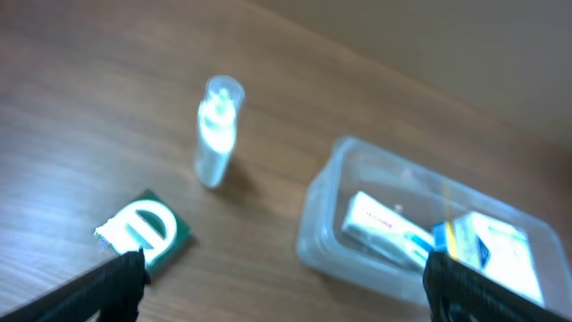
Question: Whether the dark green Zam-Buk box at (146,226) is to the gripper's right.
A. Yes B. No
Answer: B

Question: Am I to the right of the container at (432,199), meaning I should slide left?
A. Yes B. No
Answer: B

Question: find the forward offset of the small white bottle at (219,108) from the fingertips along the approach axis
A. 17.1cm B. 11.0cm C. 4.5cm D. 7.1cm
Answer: A

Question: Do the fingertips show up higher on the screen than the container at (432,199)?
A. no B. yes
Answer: A

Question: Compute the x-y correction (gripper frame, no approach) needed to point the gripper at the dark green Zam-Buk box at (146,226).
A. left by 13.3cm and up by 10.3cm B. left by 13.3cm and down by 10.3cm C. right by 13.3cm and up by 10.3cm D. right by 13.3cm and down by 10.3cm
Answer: B

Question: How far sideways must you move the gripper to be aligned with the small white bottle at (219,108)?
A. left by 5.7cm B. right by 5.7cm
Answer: A

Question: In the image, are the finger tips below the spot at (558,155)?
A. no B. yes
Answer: B

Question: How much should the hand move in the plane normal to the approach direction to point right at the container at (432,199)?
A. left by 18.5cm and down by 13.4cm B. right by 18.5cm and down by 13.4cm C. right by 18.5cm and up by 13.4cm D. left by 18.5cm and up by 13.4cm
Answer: B

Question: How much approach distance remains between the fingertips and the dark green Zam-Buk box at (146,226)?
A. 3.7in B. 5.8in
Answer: B

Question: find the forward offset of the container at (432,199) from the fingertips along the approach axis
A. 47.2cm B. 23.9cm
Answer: B

